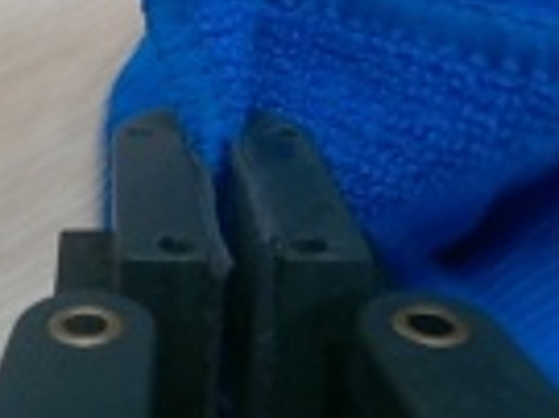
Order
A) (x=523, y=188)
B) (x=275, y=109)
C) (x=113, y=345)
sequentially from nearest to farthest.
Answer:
(x=113, y=345)
(x=275, y=109)
(x=523, y=188)

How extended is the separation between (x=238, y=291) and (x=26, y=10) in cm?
10.3

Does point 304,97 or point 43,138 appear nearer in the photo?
point 304,97

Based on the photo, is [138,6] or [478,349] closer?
[478,349]

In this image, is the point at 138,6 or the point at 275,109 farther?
the point at 138,6

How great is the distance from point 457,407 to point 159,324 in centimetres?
2.7

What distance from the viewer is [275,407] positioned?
3.24 inches

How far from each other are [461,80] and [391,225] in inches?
0.89

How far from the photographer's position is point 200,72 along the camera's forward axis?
0.399 ft

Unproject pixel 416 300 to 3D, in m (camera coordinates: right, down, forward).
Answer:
(0.011, 0.008, 0.081)

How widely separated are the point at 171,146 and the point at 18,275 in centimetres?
5.1

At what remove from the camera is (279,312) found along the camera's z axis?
8.1 cm

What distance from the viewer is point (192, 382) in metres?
0.082

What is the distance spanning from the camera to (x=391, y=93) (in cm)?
13.0

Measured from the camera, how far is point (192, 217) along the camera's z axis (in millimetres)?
88

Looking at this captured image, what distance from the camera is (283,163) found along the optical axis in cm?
9.9

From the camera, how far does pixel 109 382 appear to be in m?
0.066

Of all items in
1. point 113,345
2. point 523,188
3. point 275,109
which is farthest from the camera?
point 523,188

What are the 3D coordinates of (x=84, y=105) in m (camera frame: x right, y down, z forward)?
(-0.036, -0.019, 0.161)

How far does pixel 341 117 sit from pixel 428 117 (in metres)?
0.012

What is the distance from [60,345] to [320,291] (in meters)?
0.024

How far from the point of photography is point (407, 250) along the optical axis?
0.458 feet

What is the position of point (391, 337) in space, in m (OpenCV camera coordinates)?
(0.008, 0.010, 0.075)
